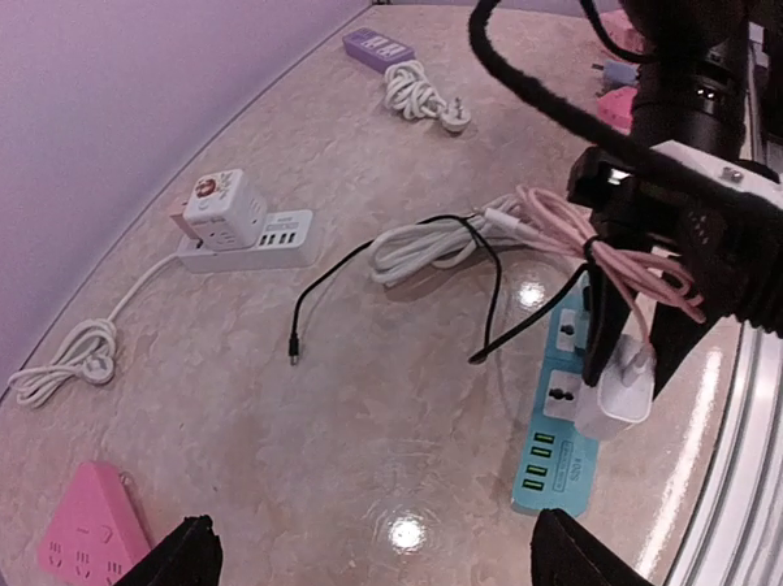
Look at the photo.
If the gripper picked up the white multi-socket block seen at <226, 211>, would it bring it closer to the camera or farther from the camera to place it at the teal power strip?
Closer
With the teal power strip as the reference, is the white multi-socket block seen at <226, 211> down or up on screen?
Up
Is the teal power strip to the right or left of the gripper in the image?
Right
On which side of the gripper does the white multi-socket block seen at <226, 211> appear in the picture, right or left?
Left
